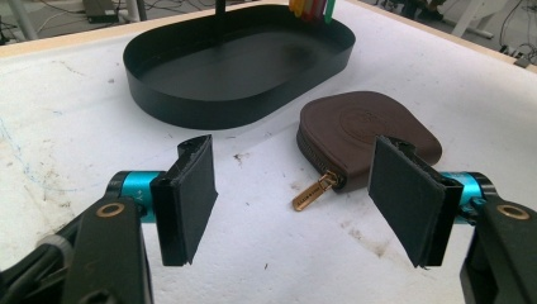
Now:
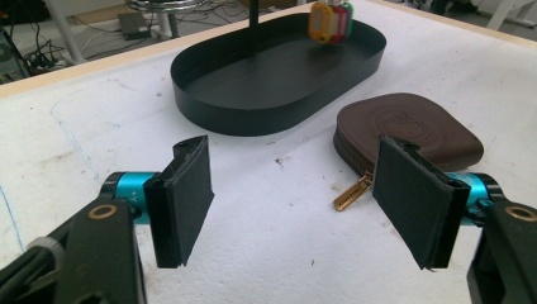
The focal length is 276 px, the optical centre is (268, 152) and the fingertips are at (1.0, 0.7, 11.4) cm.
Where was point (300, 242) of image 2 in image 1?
[255, 244]
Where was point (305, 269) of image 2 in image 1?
[258, 273]
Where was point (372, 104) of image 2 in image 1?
[338, 101]
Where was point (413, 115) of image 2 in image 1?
[377, 114]
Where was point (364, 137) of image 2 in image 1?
[326, 135]
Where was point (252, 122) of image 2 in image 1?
[211, 114]
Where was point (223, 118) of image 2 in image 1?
[181, 109]
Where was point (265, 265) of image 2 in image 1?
[214, 269]
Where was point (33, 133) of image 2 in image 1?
out of view
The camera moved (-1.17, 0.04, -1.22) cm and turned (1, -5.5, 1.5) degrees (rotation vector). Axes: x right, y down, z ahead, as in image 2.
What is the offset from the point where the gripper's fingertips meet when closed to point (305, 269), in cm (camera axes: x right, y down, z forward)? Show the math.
Same point in image 1: (258, 273)
Lens distortion: small
With the camera's turn undone = (258, 273) rotated by (-1, 5.5, -1.5) degrees = (288, 279)
Disparity in x = 288 - 305 = -17 px
Pixels from centre = 288 - 268 = 20 px
Depth = (focal length · move right - pixels from centre · move ahead) / disparity = (276 · (-1.17) - 20 · (-1.22)) / (-17) = (-322.92 - (-24.4)) / (-17) = -298.52 / (-17) = 17.6 cm
Right of the camera = (x - centre x) · depth / focal length = (305 - 268) · 17.6 / 276 = 2.4 cm
Down from the camera = (y - centre y) · depth / focal length = (269 - 152) · 17.6 / 276 = 7.5 cm
From the fingertips = (right, down, depth) - fingertips = (2.4, 7.5, 17.6) - (1.0, 0.7, 11.4) = (1.4, 6.8, 6.2) cm
Would the fingertips close on that exact spot? no
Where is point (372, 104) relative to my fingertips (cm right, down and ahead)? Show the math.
Same point in image 1: (338, 101)
Lens distortion: small
With the camera's turn undone = (338, 101) rotated by (-1, 5.5, -1.5) degrees = (365, 102)
Disparity in x = 365 - 372 = -7 px, too small to triangulate
Depth ≈ 24.9 cm
Right of the camera = (x - centre x) · depth / focal length = (372 - 268) · 24.9 / 276 = 9.4 cm
Down from the camera = (y - centre y) · depth / focal length = (104 - 152) · 24.9 / 276 = -4.3 cm
From the fingertips = (right, down, depth) - fingertips = (9.4, -4.3, 24.9) - (1.0, 0.7, 11.4) = (8.4, -5.0, 13.5) cm
Would the fingertips close on that exact spot? no
